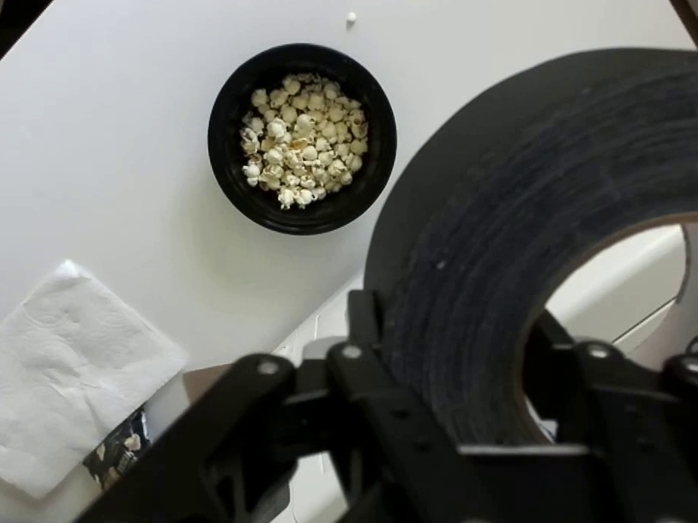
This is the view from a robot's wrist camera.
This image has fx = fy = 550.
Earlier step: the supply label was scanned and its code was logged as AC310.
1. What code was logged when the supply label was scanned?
The logged code was AC310.
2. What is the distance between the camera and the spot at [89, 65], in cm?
55.1
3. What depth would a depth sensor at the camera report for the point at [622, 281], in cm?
32.3
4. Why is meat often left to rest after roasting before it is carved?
Resting helps the meat hold on to its juices when it is cut.
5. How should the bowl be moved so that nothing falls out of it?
Keep it level and move it slowly and smoothly.
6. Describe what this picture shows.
A gripper holds a large roll of dark tape above a white table with a black bowl of popcorn and a white paper towel on it.
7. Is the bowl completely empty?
No, there is food in the bowl.
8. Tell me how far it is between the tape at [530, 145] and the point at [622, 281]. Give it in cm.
23.9
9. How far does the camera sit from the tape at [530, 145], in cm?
11.8
